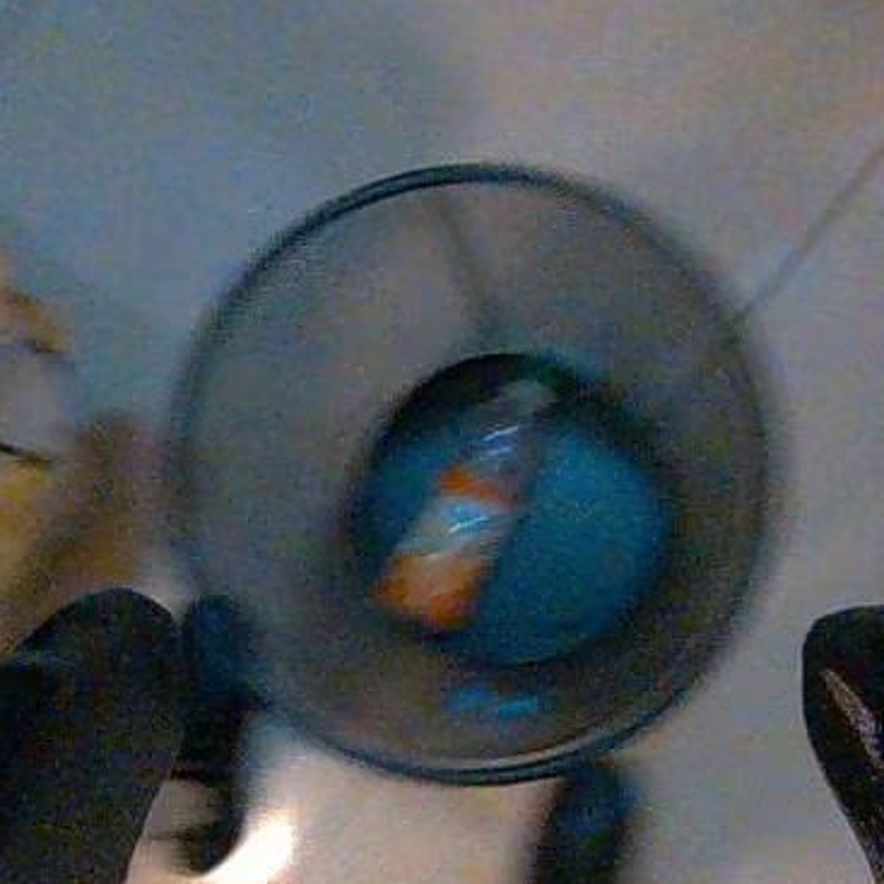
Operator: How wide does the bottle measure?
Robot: 0.054m
